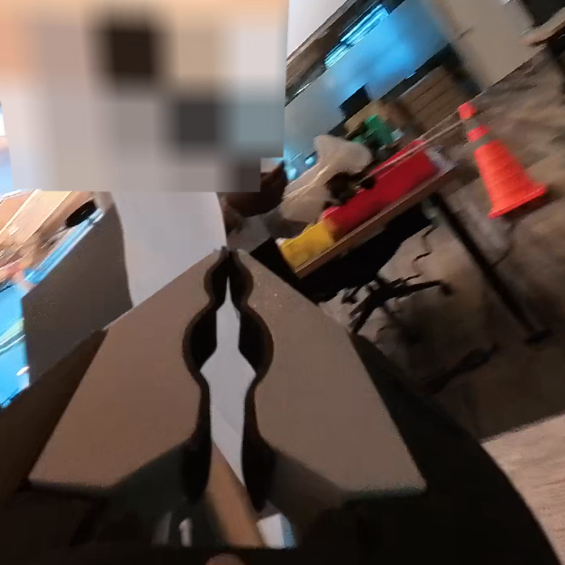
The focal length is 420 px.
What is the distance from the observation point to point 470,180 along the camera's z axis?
381.1 cm

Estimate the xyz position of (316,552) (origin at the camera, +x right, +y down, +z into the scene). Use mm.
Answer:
(4, 34, 54)

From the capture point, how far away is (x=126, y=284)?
1.545ft

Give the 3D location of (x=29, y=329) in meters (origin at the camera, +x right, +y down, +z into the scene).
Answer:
(-0.383, 0.071, 0.595)

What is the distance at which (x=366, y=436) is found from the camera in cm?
7.4

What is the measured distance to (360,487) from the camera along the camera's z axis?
6.6 cm

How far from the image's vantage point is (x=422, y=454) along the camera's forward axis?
2.83 inches

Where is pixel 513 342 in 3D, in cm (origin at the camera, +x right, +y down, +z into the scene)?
(90.4, 24.4, 182.9)

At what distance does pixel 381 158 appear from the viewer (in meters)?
1.890

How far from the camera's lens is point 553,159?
316.1 cm

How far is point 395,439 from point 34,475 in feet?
0.191

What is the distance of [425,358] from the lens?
6.950 ft

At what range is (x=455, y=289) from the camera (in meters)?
2.486
